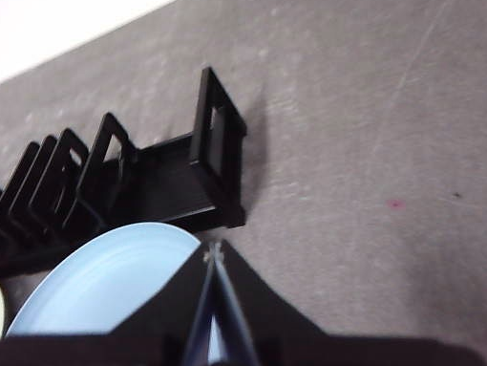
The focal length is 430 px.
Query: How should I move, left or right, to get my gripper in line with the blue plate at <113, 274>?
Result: Left.
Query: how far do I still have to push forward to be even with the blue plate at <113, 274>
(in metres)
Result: Close to 0.211 metres.
